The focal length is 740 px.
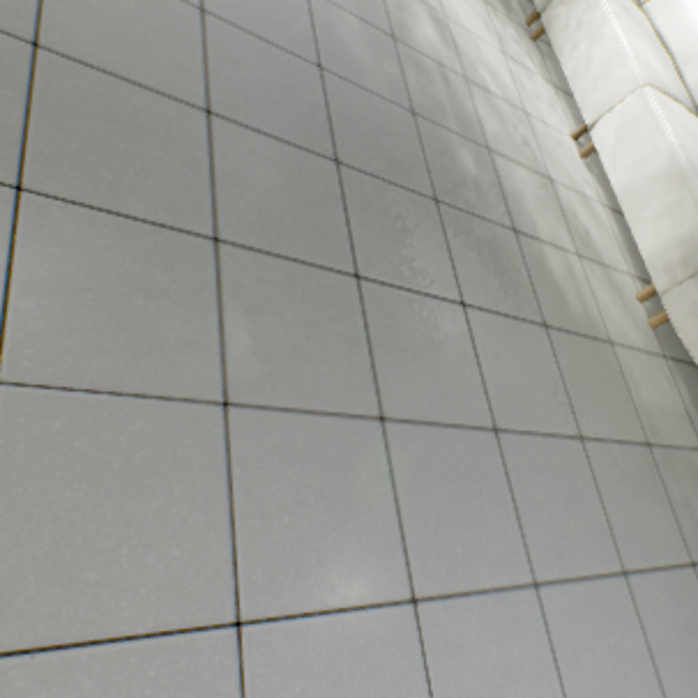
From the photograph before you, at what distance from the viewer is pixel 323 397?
217cm

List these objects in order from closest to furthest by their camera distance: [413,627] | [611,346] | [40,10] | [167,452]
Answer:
[167,452], [413,627], [40,10], [611,346]

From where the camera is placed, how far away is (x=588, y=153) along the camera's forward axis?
415 cm

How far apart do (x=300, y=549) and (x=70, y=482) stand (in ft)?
1.79

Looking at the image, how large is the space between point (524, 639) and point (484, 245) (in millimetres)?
1523

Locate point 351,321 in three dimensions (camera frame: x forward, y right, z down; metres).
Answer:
(2.37, 0.03, -0.10)

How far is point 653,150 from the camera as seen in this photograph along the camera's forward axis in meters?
3.71

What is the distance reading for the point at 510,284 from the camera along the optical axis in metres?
3.04

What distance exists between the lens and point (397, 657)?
194 cm

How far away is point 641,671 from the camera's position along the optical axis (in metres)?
2.45

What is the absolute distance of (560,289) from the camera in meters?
3.29

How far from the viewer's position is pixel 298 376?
2.15 meters

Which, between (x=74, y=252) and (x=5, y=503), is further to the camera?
(x=74, y=252)

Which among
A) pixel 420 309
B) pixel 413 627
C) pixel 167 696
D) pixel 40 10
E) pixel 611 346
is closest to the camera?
pixel 167 696

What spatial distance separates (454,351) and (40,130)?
142 cm

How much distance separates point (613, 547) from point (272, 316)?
149cm

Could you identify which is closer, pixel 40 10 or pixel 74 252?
pixel 74 252

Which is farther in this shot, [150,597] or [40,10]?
[40,10]

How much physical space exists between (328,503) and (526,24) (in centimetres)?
398

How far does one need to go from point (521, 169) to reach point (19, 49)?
2.34 metres

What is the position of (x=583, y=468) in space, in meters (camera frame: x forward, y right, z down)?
(2.76, 0.90, 0.44)

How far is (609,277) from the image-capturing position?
367 cm

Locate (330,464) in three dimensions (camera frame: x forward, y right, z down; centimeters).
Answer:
(208, -3, 29)
